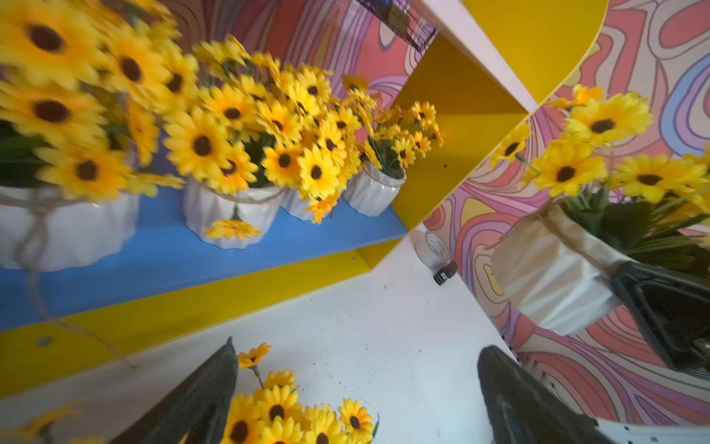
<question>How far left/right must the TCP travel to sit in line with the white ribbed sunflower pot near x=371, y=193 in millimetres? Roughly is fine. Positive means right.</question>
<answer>+23</answer>
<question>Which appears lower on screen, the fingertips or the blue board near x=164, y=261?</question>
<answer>the fingertips</answer>
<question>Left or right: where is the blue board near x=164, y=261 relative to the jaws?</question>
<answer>left</answer>
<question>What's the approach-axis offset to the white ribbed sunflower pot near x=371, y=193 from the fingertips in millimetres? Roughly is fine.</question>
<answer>308</answer>
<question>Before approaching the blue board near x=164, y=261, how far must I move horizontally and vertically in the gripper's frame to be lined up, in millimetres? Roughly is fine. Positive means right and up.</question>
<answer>(-172, -44)</answer>
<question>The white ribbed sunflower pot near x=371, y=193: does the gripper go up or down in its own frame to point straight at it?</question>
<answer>down</answer>
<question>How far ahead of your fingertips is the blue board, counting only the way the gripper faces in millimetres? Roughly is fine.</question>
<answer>119</answer>
